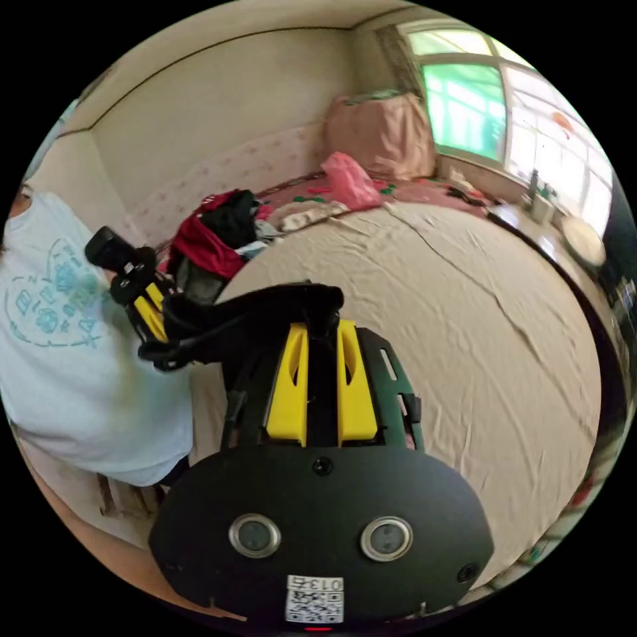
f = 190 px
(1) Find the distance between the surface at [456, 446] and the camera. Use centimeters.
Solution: It's 28.0 centimeters away.
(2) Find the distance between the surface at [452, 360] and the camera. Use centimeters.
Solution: It's 38.7 centimeters away.
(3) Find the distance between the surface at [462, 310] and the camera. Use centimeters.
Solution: It's 45.3 centimeters away.
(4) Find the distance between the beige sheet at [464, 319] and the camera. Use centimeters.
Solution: It's 43.7 centimeters away.
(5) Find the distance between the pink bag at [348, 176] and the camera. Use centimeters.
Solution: It's 96.5 centimeters away.
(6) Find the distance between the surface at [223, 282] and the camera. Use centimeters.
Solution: It's 78.5 centimeters away.
